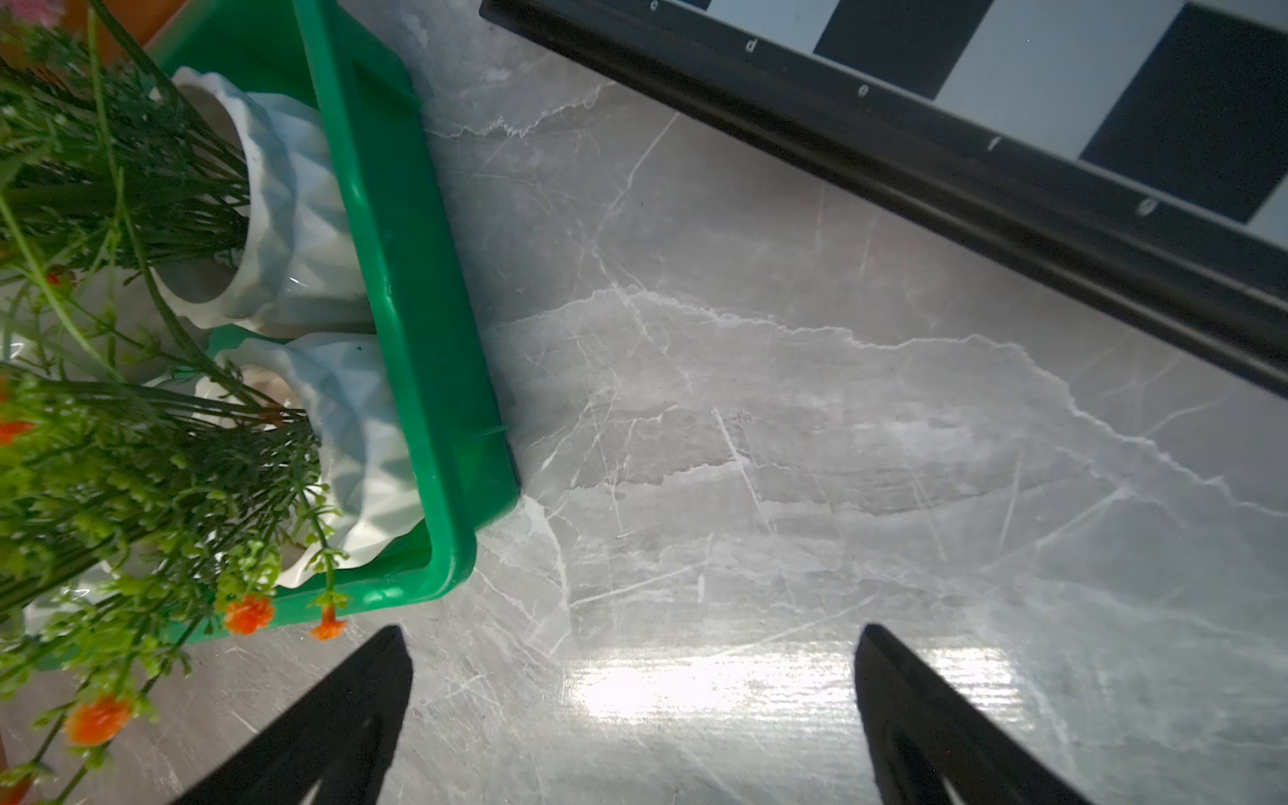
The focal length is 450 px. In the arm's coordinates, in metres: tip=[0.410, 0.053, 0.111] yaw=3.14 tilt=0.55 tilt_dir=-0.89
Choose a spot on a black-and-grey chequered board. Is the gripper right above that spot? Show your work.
Black-and-grey chequered board: pixel (1046, 70)
Going straight down, the gripper lands at: (718, 513)
Error right in the image ≈ 0.087 m
Error up in the image ≈ 0.125 m
Image right, in the arm's axes = (cos(yaw), sin(yaw)) = (cos(3.14), sin(3.14)) = (-1.000, 0.002)
Image up, in the arm's axes = (-sin(yaw), cos(yaw)) = (-0.002, -1.000)
Move = error right · image right + error up · image up = 0.087 · (-1.000, 0.002) + 0.125 · (-0.002, -1.000) = (-0.087, -0.125) m
Target = tip + move = (0.410, 0.053) + (-0.087, -0.125) = (0.323, -0.072) m
Length of the move = √((-0.087)² + (-0.125)²) = 0.152 m
Lined up (within 0.02 m)? 0.152 ≥ 0.02, so no
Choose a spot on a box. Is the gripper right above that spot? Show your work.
Box: pixel (418, 278)
Going straight down, the gripper lands at: (718, 513)
Error right in the image ≈ -0.116 m
Error up in the image ≈ 0.090 m
Image right, in the arm's axes = (cos(yaw), sin(yaw)) = (cos(3.14), sin(3.14)) = (-1.000, 0.002)
Image up, in the arm's axes = (-sin(yaw), cos(yaw)) = (-0.002, -1.000)
Move = error right · image right + error up · image up = -0.116 · (-1.000, 0.002) + 0.090 · (-0.002, -1.000) = (0.116, -0.090) m
Target = tip + move = (0.410, 0.053) + (0.116, -0.090) = (0.526, -0.037) m
Length of the move = √(0.116² + (-0.090)²) = 0.147 m
Lined up (within 0.02 m)? 0.147 ≥ 0.02, so no
